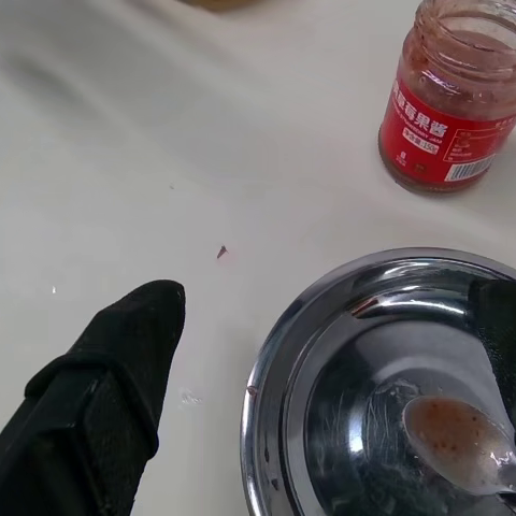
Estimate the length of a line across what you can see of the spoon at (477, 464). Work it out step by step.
Physical span ~ 2.7 cm
Opposite edges: (459, 486), (505, 434)
Apparent span = sqrt((505 - 459)**2 + (486 - 434)**2) = 69 px
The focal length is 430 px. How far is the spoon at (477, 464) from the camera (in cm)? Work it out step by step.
Depth = focal length * physical span / apparent span = 430 * 2.7 / 69 = 16.8 cm
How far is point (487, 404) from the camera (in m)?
0.17
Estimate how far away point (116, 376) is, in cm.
6.6
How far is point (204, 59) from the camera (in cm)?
25.9
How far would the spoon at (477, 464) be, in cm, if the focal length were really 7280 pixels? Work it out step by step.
Depth = focal length * physical span / apparent span = 7280 * 2.7 / 69 = 284.9 cm
